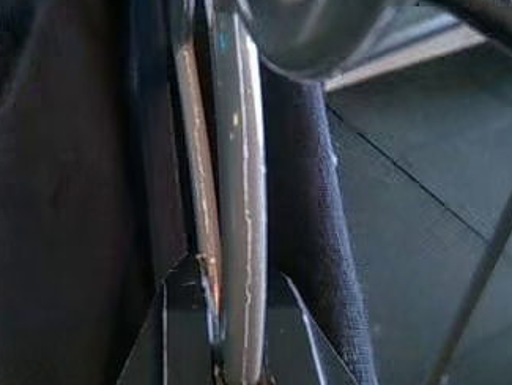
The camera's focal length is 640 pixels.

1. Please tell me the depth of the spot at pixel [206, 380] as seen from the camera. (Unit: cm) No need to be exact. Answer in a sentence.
I'd say 7 cm.
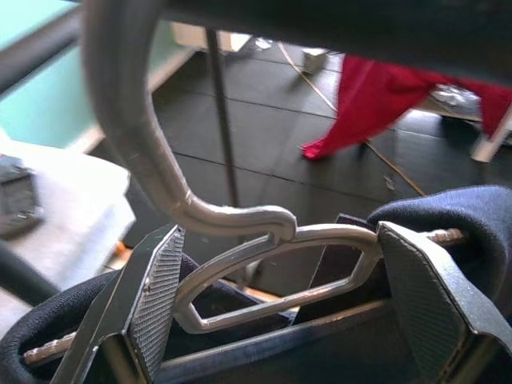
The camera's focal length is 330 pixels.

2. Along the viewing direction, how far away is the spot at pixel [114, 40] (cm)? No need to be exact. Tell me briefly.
Estimated at 7 cm.
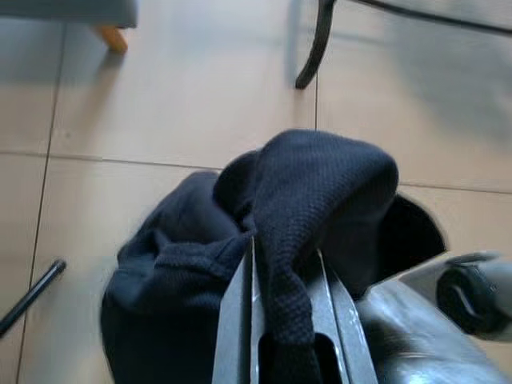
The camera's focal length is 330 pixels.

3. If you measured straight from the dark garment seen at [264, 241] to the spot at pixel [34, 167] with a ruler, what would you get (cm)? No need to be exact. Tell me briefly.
approx 76 cm
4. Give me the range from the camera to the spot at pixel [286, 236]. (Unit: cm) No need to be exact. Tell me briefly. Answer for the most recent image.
About 7 cm.
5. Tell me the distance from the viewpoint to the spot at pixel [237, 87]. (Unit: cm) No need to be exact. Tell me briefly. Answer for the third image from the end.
About 7 cm.
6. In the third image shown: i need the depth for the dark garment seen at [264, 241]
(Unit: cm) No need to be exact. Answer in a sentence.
The depth is 8 cm.
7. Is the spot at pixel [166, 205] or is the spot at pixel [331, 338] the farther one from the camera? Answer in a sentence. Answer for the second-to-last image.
I think the spot at pixel [331, 338].
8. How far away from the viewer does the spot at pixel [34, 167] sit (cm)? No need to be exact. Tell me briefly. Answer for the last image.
67 cm.
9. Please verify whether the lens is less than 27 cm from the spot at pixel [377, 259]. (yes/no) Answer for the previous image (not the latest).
Yes
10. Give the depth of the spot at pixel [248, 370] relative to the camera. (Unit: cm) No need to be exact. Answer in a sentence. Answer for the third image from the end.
The spot at pixel [248, 370] sits about 7 cm away.
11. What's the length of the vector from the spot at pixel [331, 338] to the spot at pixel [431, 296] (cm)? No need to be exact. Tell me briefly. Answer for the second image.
About 5 cm.
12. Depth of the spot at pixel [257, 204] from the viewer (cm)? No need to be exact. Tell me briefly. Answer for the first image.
Approximately 7 cm.
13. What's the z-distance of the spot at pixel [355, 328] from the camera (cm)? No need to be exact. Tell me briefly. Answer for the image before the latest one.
Approximately 11 cm.
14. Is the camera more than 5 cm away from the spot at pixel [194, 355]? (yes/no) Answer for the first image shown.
Yes
